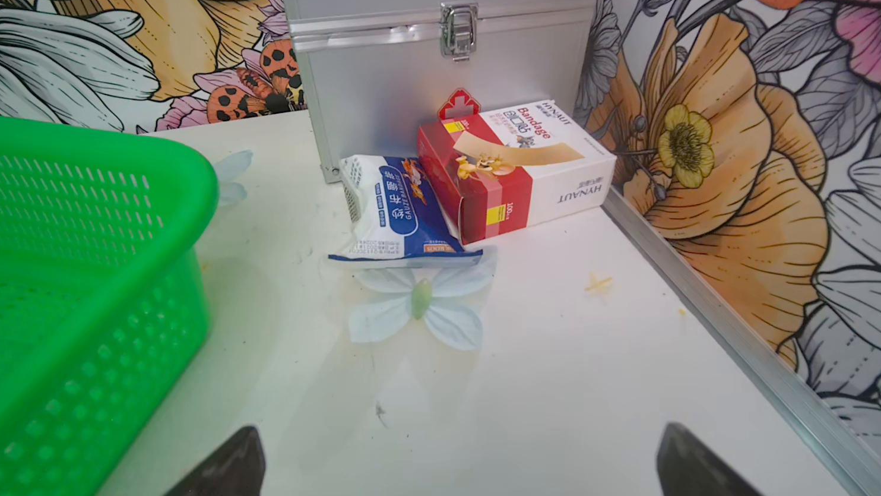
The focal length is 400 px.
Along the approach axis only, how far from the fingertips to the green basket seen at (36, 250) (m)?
around 0.169 m
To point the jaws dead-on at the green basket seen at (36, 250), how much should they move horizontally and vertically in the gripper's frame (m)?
0.292 m to the left / 0.055 m down
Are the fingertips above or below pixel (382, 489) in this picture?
above
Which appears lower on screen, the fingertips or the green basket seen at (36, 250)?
the fingertips
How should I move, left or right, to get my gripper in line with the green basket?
left
